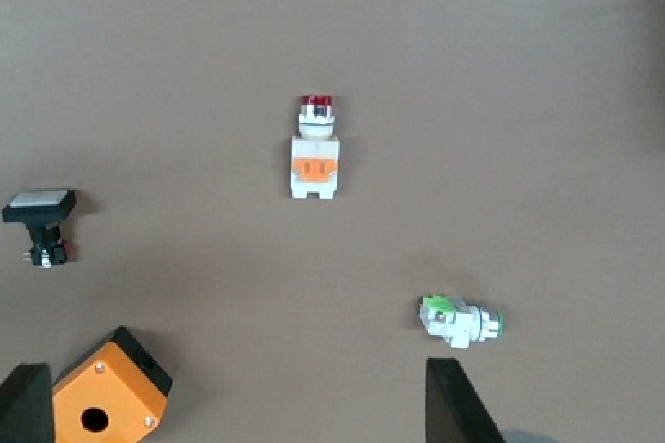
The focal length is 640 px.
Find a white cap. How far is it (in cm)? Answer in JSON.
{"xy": [41, 223], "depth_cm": 50.1}
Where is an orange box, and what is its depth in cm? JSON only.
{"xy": [107, 407], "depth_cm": 49.4}
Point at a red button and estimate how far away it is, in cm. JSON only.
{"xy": [314, 149], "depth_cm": 50.5}
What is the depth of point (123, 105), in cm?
52.1
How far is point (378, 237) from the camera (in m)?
0.539
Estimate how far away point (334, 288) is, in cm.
54.7
